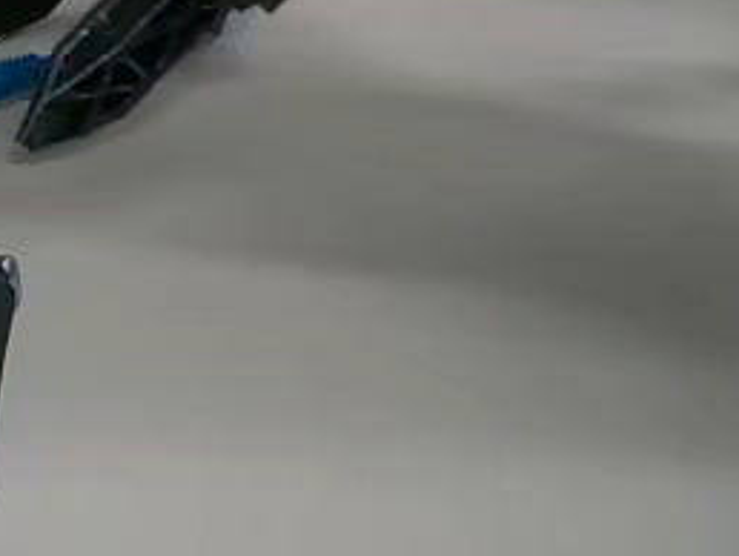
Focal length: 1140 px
The distance from the surface at (648, 55) to the surface at (227, 310) is 7 inches.
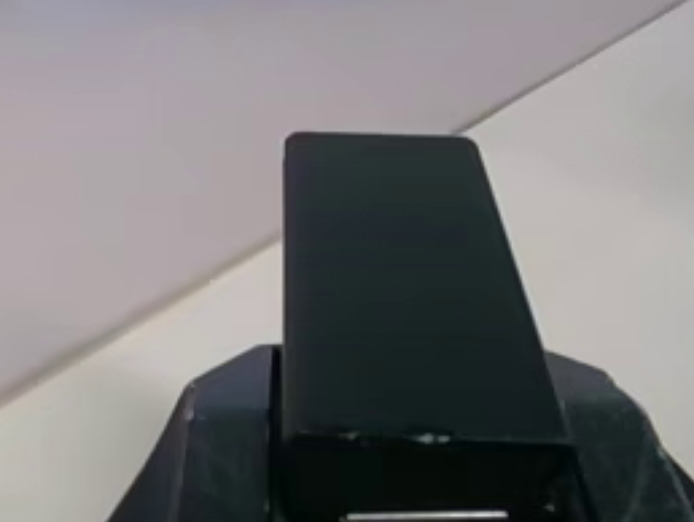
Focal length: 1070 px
The distance from the surface at (65, 388) to the surface at (111, 1) is 8 inches.
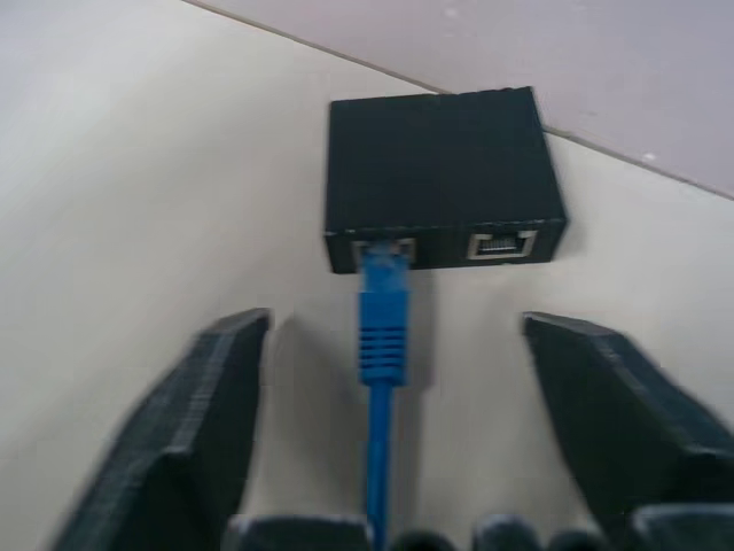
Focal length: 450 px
The distance from the surface at (486, 255) to the surface at (604, 149) is 2 inches.
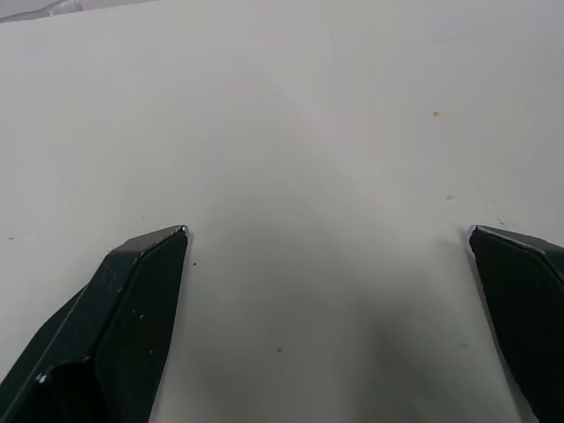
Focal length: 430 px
The distance from the surface at (180, 379) to the surface at (150, 273) is 1 inch.
